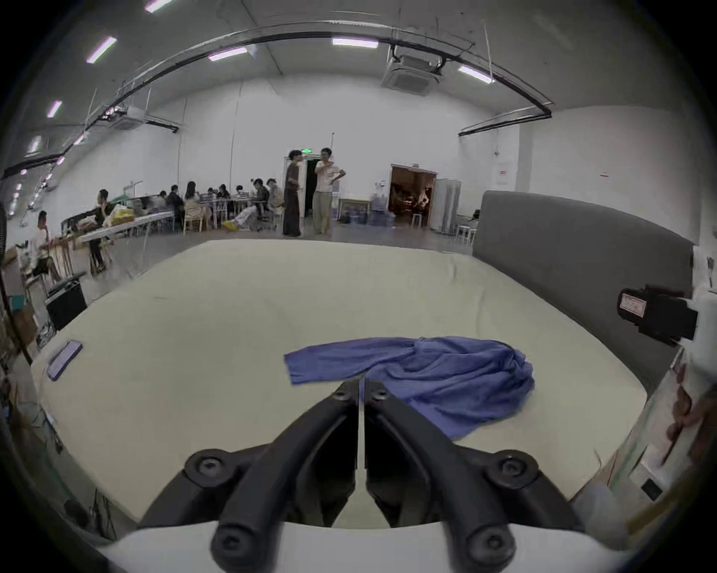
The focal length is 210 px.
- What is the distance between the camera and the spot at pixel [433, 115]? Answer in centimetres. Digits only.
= 548.8
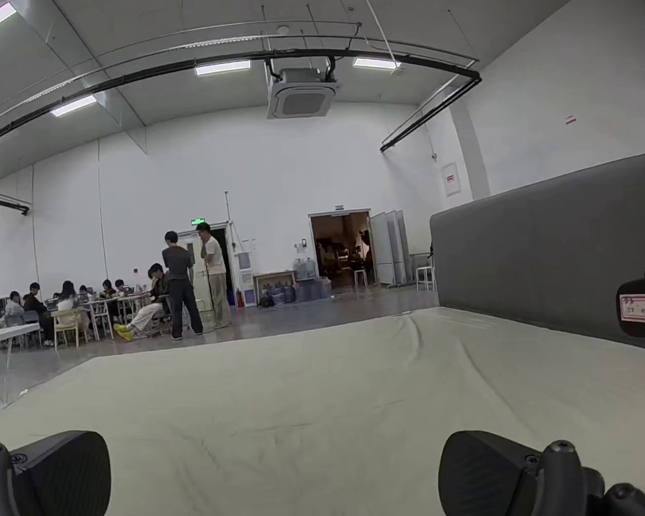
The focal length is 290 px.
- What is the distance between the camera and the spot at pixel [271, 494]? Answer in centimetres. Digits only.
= 33.1
